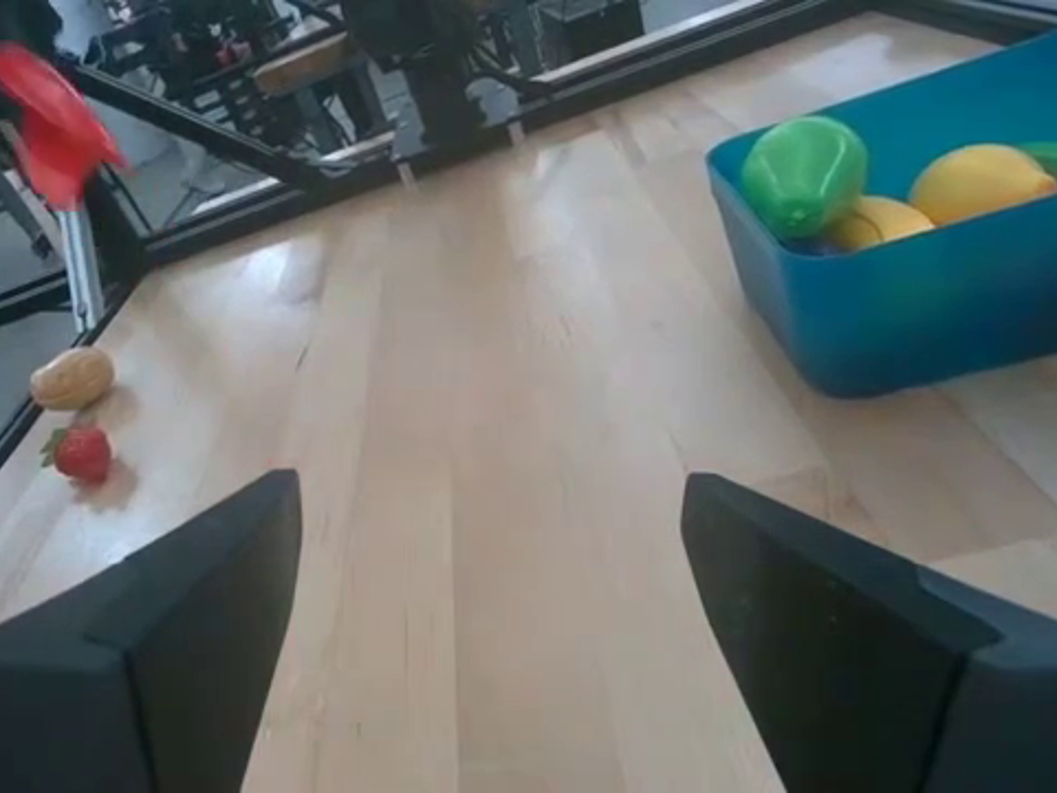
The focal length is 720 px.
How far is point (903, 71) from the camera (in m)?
0.475
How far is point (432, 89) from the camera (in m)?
0.632
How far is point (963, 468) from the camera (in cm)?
23.1
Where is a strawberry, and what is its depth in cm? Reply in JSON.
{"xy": [75, 450], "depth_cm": 41.8}
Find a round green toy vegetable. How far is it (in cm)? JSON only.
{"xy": [804, 164], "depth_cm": 29.0}
